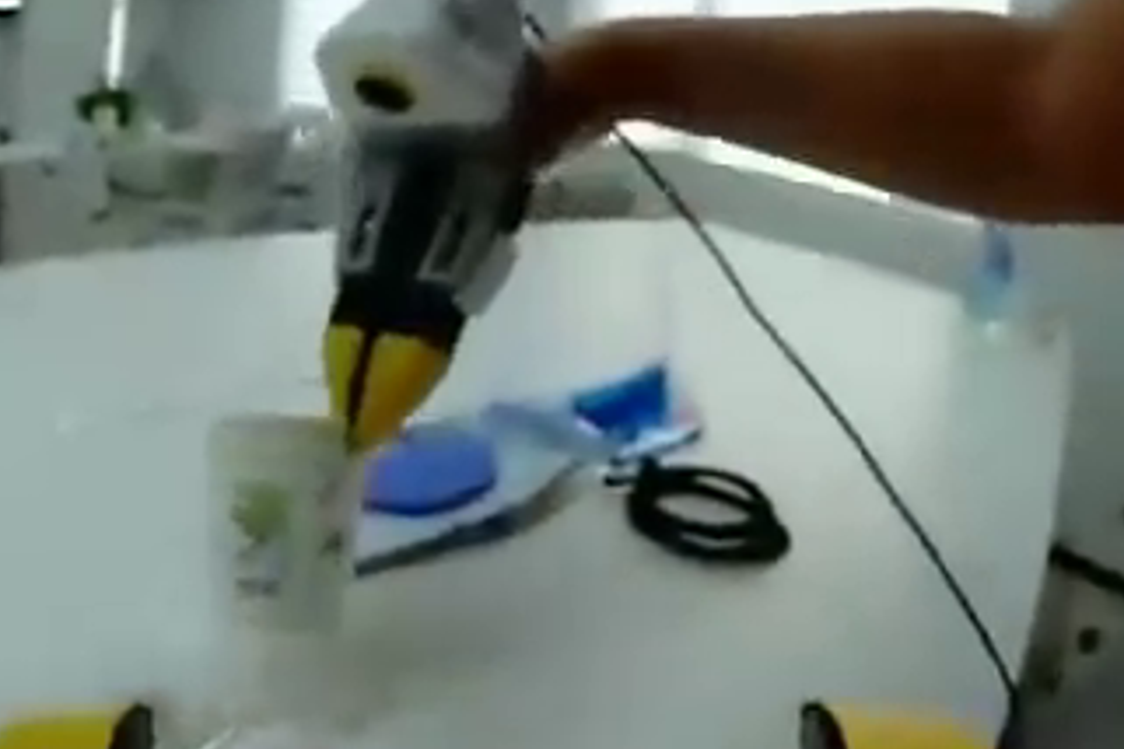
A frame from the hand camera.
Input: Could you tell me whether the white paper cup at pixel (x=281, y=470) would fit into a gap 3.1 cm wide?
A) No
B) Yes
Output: A
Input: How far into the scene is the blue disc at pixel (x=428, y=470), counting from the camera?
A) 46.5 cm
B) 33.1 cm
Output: A
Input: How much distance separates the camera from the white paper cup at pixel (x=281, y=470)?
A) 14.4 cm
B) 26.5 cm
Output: B
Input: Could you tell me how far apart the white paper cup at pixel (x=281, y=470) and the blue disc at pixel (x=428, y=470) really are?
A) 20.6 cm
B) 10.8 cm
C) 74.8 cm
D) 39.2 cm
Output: A
